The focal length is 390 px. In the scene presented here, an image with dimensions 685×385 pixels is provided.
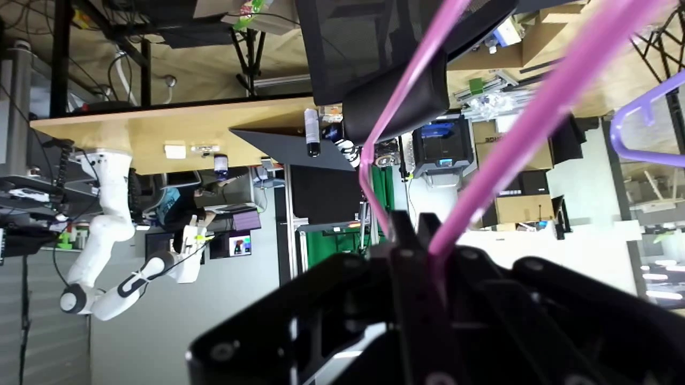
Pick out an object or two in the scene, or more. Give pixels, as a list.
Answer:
- pink hanger [511, 158]

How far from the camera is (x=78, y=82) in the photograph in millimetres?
2664

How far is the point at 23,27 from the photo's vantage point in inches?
82.99

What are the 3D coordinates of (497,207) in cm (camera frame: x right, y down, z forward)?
(133.9, 10.9, 344.2)

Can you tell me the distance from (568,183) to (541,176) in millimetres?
822

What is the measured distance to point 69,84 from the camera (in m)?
2.563

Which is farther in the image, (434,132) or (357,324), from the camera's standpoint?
(434,132)

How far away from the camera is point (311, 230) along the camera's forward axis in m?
2.815

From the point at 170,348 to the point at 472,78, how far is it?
400.8 centimetres

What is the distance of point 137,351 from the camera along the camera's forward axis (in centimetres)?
423.6

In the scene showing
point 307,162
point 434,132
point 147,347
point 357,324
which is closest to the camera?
point 357,324

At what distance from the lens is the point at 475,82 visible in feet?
10.343

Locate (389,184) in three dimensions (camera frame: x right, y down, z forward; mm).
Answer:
(414, -97, 3590)

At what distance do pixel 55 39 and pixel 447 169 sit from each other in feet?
10.418

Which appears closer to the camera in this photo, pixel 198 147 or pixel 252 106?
pixel 252 106

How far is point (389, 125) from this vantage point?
0.827 metres

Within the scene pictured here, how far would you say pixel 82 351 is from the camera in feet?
13.876

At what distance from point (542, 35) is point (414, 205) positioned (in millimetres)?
2545
